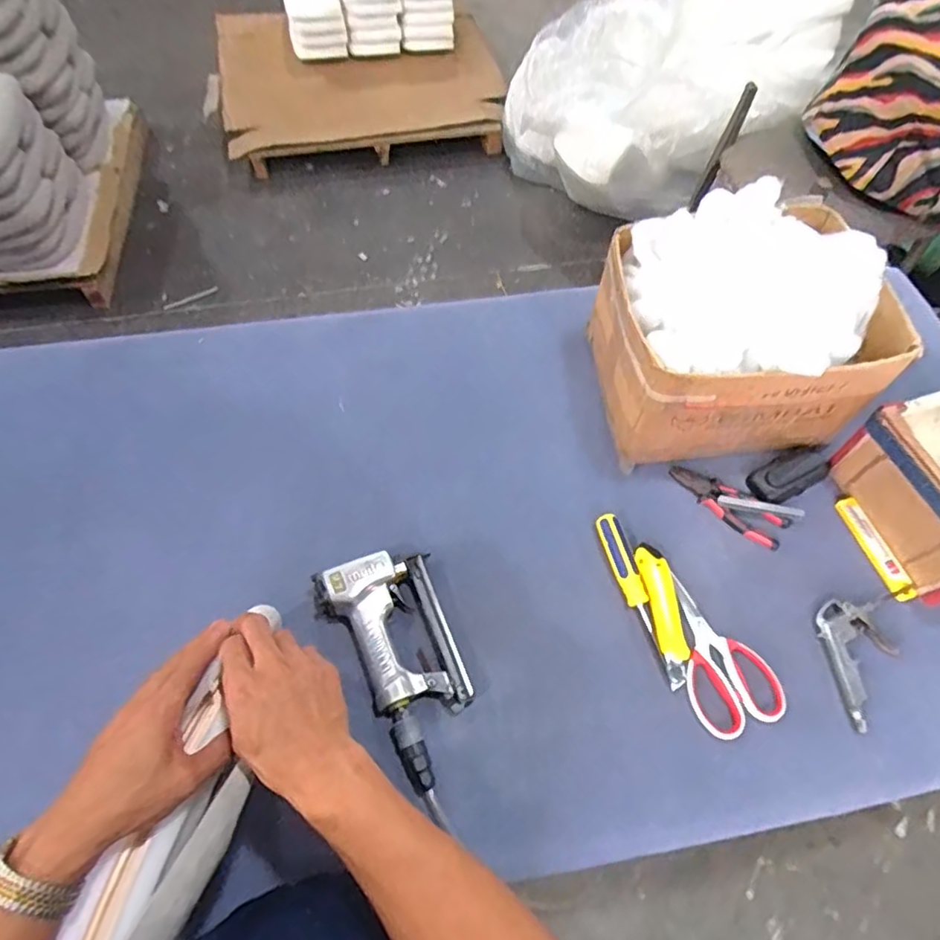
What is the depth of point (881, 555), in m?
0.732
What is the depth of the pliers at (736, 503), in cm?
76.5
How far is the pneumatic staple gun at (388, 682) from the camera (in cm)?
65.6
